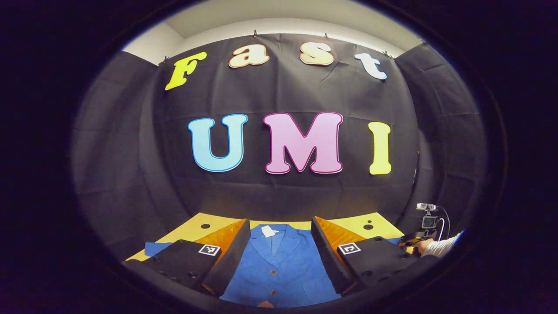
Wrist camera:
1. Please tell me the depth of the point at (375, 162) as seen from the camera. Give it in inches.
About 23.1 inches
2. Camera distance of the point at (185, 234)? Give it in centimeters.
About 47.3 centimeters
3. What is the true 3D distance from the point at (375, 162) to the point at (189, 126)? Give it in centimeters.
About 101.8 centimeters
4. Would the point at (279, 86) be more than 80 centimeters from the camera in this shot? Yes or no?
No
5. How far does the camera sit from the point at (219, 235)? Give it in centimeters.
About 9.9 centimeters
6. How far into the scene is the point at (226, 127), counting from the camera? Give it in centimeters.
About 63.1 centimeters
